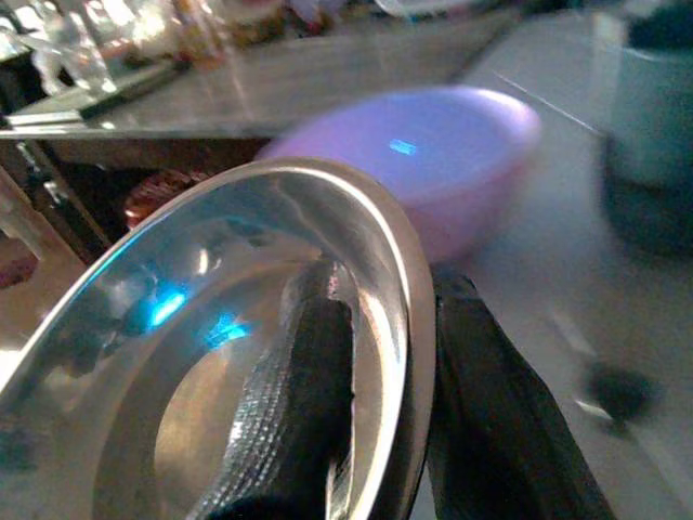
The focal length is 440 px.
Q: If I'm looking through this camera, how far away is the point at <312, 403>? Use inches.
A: Roughly 2.4 inches.
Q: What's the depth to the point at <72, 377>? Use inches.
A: Looks like 6.2 inches.
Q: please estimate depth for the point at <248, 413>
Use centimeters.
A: About 6.2 centimeters from the camera.
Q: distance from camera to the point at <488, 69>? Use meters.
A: It's roughly 0.448 meters from the lens.
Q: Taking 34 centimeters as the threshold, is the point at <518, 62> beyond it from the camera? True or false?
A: true
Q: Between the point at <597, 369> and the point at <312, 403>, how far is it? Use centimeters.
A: roughly 12.7 centimeters
